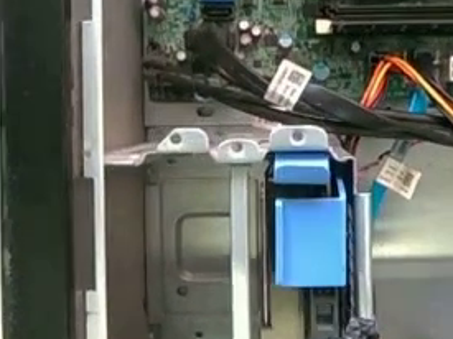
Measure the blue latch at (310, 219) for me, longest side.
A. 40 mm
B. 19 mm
A
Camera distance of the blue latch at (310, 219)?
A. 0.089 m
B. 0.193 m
B
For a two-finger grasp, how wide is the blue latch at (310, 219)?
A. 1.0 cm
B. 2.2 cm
B
